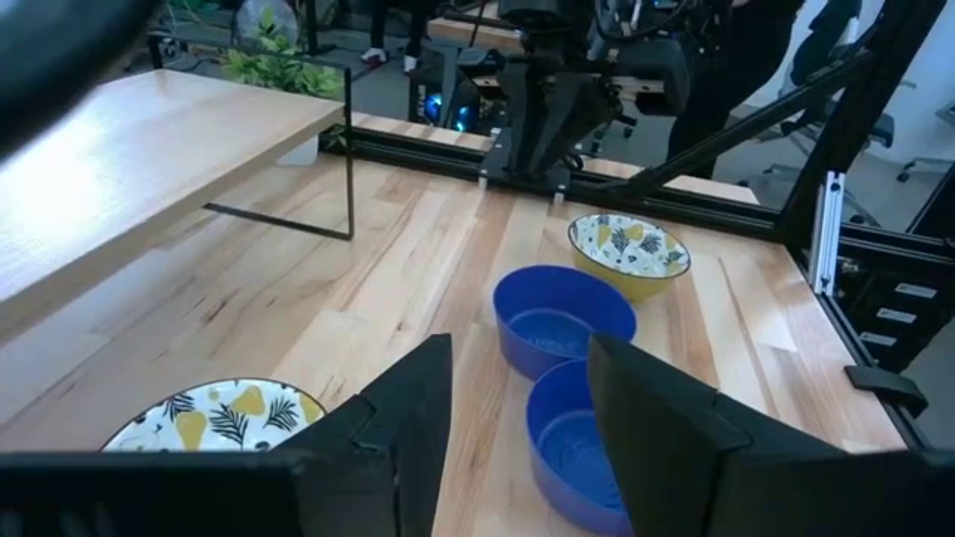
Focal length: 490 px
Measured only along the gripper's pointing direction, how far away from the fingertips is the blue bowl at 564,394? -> about 21.0 centimetres
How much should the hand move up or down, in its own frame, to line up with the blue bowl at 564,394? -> 15.2 centimetres down
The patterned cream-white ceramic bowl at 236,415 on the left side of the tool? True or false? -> true
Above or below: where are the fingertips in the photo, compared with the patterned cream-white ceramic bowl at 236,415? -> above
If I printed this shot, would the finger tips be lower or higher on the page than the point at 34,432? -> higher
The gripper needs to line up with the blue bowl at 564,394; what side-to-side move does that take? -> 5.1 centimetres to the right
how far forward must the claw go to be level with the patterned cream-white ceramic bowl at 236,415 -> about 14.7 centimetres
